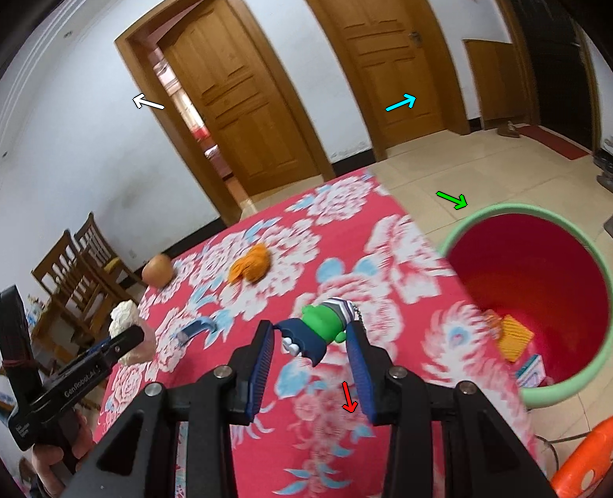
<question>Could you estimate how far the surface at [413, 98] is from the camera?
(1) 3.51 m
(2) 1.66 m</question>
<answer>(2)</answer>
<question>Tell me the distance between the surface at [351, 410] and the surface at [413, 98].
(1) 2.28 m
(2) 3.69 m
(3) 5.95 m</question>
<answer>(1)</answer>
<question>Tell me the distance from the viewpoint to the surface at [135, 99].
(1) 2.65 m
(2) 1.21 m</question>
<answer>(2)</answer>
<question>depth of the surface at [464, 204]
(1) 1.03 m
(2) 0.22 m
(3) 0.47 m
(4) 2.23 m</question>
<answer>(1)</answer>
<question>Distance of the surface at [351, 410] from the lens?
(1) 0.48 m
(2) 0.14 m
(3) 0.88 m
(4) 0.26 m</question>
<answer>(2)</answer>
